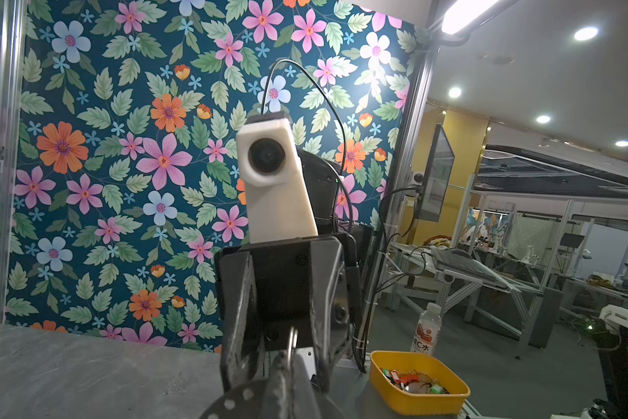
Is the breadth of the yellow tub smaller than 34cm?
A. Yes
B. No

A.

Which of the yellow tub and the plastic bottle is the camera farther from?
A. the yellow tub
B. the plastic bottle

B.

